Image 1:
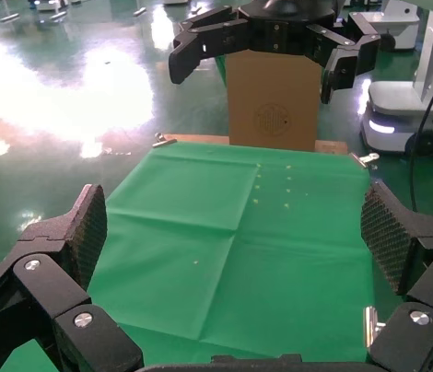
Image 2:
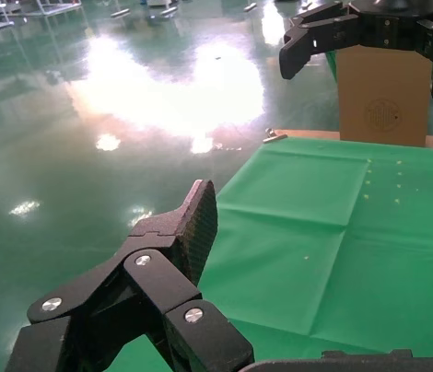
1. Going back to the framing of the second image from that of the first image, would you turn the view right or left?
left
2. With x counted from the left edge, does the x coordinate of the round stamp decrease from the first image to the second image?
no
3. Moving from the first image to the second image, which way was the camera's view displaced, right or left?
left
